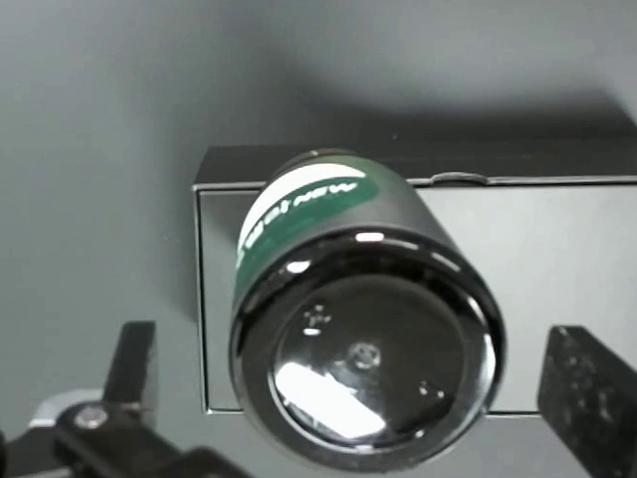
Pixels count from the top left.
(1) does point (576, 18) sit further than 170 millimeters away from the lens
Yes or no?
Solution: yes
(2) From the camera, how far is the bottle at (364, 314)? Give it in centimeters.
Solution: approximately 16.0 centimeters
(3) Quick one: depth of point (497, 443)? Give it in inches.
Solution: approximately 15.9 inches
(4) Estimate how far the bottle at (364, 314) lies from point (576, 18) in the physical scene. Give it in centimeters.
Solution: approximately 23.0 centimeters
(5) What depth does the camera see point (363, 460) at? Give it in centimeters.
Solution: approximately 17.1 centimeters
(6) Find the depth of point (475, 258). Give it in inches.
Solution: approximately 11.2 inches
